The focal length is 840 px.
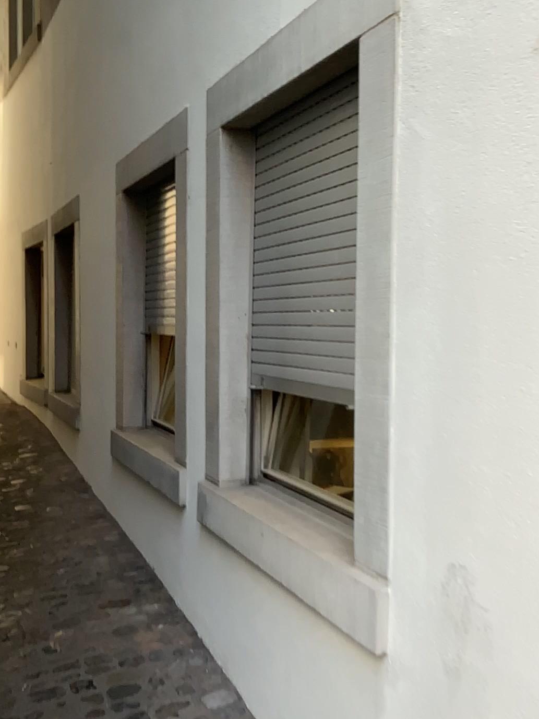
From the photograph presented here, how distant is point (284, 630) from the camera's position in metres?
2.22

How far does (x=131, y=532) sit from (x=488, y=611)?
2541 millimetres

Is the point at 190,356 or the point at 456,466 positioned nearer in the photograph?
the point at 456,466

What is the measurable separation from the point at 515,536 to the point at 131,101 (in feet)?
9.88

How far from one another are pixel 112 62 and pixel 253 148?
1.87 meters

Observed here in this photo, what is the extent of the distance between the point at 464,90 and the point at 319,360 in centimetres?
94

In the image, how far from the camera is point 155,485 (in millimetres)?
3502

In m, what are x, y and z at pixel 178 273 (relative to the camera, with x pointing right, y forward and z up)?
(-0.34, 3.13, 0.32)

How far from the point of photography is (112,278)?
413 cm

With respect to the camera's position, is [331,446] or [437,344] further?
[331,446]

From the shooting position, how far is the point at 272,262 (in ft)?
8.28

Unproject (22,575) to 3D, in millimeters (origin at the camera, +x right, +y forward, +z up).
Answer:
(-1016, 3405, -888)

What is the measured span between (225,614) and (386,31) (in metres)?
1.81

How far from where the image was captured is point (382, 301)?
174cm

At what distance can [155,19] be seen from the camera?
3423 mm

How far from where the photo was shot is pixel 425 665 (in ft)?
5.27

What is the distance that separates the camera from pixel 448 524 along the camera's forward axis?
1540mm

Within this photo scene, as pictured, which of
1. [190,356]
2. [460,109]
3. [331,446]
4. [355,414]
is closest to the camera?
[460,109]

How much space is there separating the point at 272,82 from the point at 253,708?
1768 mm

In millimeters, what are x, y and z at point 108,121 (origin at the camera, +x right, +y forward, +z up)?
(-823, 4239, 1217)

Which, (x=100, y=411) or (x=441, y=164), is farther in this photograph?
(x=100, y=411)

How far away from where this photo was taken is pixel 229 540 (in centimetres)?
262

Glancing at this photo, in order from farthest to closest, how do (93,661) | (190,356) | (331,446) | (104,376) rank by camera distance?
(104,376), (190,356), (93,661), (331,446)
